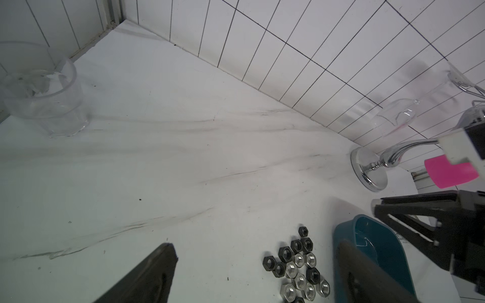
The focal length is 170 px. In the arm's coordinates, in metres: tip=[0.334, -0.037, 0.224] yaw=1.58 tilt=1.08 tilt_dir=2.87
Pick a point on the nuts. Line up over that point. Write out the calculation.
Nuts: pixel (300, 281)
Going straight down, the gripper lands at: (184, 256)
Gap right in the picture ≈ 0.215 m
Gap up in the picture ≈ -0.036 m
Picture right, in the arm's axes = (cos(yaw), sin(yaw)) = (cos(1.58), sin(1.58)) = (-0.009, 1.000)
Picture up, in the arm's axes = (-sin(yaw), cos(yaw)) = (-1.000, -0.009)
Move = gap right × picture right + gap up × picture up = 0.215 × (-0.009, 1.000) + (-0.036) × (-1.000, -0.009) = (0.034, 0.215) m
Goal = tip + move = (0.334, -0.037) + (0.034, 0.215) = (0.368, 0.178) m
Distance to move = √(0.034² + 0.215²) = 0.218 m
Already lined up (within 0.02 m)? 0.218 ≥ 0.02, so no
